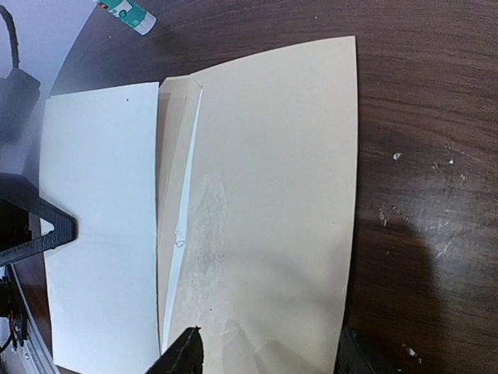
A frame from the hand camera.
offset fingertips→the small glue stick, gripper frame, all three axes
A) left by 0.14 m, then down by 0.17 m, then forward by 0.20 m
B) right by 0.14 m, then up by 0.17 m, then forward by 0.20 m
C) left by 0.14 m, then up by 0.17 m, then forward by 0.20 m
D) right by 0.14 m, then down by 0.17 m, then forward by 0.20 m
C)
